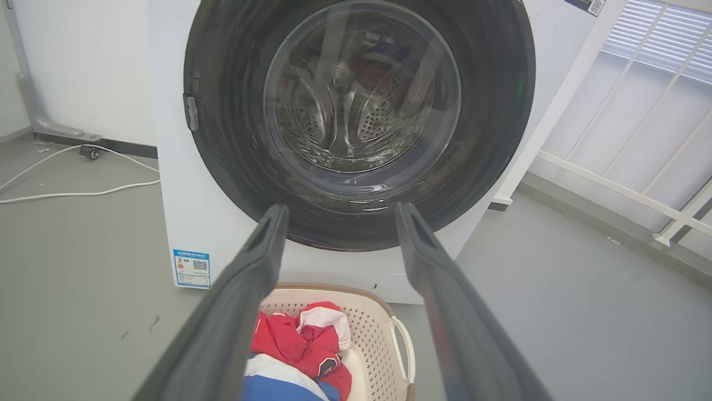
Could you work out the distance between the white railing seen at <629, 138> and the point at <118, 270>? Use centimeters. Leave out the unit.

223.0

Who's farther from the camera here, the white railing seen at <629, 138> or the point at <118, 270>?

white railing seen at <629, 138>

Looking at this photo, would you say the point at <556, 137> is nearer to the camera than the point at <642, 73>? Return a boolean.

False

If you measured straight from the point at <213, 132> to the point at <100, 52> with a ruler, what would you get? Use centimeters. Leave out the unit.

81.7

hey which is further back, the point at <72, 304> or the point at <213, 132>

point at <72, 304>

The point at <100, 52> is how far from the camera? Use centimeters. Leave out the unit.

81.8

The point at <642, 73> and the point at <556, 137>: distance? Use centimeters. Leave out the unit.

49.0

